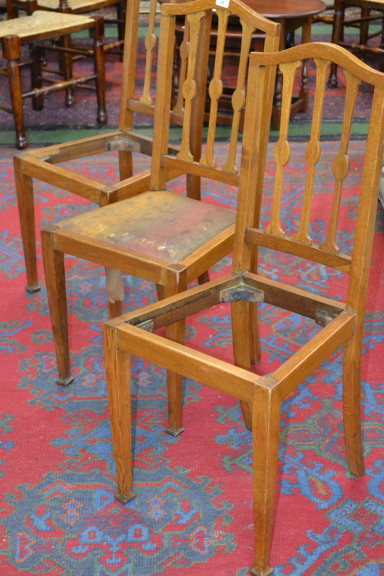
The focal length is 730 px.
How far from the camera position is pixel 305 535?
171cm

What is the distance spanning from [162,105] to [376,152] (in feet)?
2.66

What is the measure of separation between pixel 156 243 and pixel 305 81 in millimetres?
2831

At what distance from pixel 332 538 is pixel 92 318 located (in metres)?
1.20

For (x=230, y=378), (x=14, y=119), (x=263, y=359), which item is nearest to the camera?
(x=230, y=378)

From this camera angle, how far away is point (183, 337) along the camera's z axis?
6.25 ft

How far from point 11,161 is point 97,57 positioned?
2.76 ft

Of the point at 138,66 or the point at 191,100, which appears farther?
the point at 138,66

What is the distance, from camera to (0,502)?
181 centimetres

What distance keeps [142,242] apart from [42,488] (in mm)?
688

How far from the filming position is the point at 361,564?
164 cm

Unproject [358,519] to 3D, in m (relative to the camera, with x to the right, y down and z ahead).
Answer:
(0.40, 0.56, 1.76)

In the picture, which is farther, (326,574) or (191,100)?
(191,100)

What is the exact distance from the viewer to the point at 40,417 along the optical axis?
6.88ft

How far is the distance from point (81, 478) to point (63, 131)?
2797mm

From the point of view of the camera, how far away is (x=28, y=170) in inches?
96.7

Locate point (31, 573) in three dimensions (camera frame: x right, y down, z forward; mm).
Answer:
(-355, 633, 1622)

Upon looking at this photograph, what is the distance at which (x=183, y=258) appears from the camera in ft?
6.30

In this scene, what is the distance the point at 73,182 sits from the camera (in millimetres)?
2355

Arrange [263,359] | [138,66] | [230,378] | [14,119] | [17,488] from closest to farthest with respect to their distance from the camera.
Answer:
[230,378]
[17,488]
[263,359]
[14,119]
[138,66]

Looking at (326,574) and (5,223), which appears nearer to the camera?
(326,574)

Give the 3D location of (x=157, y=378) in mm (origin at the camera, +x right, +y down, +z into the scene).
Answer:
(-107, 284, 2277)

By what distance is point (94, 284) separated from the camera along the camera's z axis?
9.10ft
